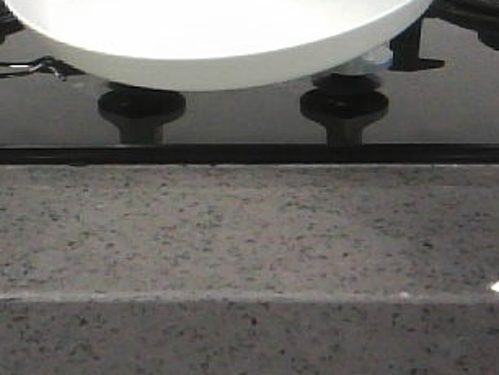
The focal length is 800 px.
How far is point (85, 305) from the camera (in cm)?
23.3
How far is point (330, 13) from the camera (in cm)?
30.2
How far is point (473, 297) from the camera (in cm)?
23.0
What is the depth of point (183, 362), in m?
0.240
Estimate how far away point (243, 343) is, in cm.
23.7
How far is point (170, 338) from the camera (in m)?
0.237
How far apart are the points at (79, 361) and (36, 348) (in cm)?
1.3
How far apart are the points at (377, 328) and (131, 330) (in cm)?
7.2
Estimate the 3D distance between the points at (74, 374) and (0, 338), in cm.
2.4
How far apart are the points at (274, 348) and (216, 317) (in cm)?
2.0
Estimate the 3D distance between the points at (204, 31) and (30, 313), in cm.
12.5
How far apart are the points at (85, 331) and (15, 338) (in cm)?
2.1
